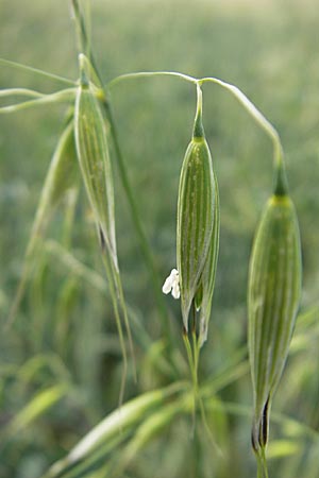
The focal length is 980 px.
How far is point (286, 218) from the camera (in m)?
0.091
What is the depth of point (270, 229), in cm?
9.2
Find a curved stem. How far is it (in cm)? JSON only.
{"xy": [254, 115], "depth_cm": 8.5}
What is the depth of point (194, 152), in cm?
10.0
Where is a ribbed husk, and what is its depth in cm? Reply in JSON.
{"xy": [271, 305], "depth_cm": 9.5}
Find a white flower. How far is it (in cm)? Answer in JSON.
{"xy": [172, 284], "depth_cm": 10.7}
